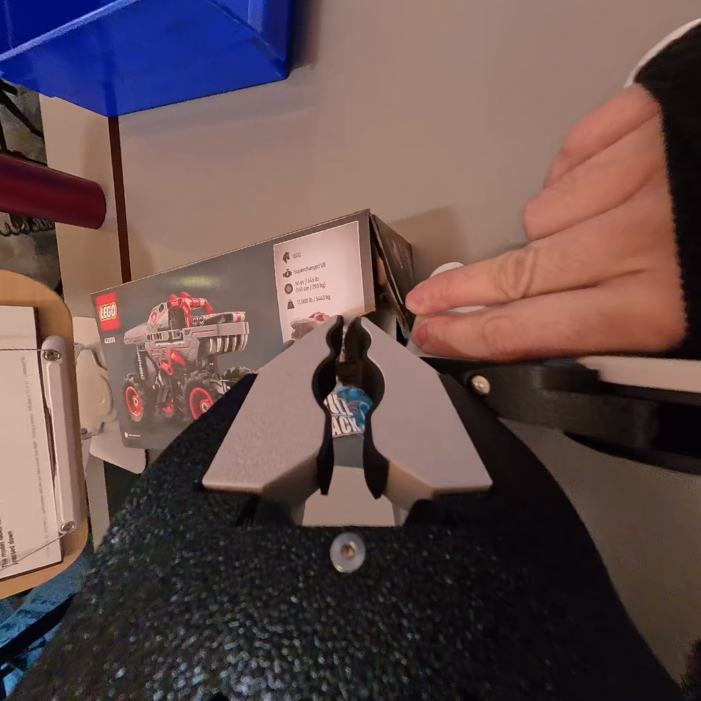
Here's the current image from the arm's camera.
Say the depth of the spot at (x=317, y=414). [inches]
Answer:
Close to 3.2 in.
camera distance: the spot at (x=309, y=150) less than the spot at (x=543, y=0)? (yes/no)
Answer:
no
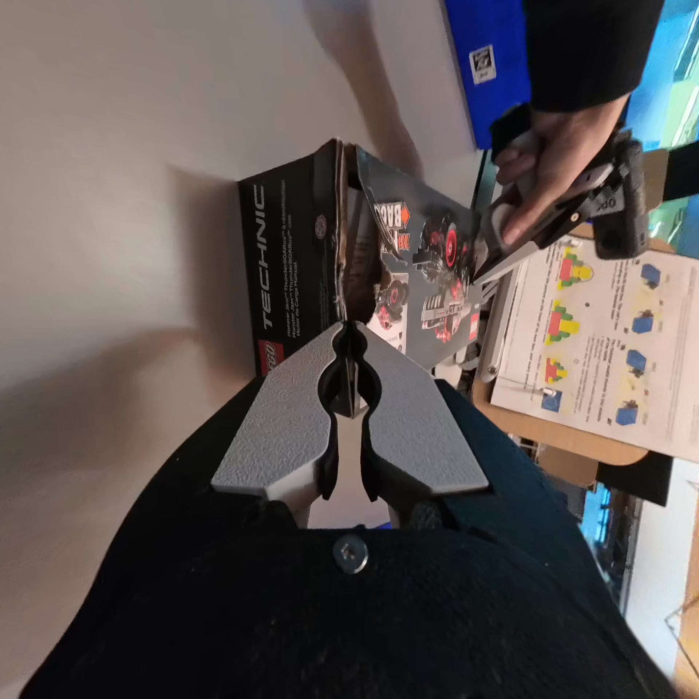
Say the depth of the spot at (x=661, y=165). [inches]
Answer:
Close to 56.8 in.
camera distance: the spot at (x=396, y=333) less than the spot at (x=675, y=638)? (yes/no)
Answer:
yes
